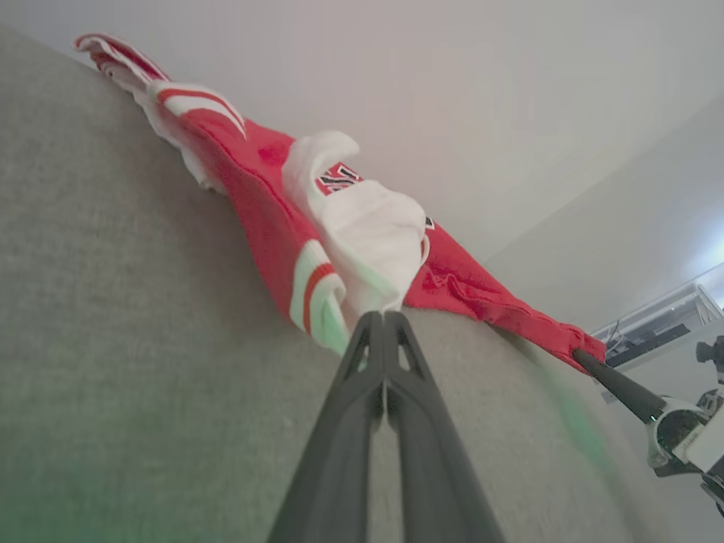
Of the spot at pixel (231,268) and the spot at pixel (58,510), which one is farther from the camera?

spot at pixel (231,268)

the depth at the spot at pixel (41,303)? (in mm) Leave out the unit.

111

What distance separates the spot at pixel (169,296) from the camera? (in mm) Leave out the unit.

142

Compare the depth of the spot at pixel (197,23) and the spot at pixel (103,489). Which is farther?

spot at pixel (197,23)

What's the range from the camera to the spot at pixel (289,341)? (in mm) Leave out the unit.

168

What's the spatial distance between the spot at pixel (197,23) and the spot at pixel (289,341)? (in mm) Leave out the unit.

295

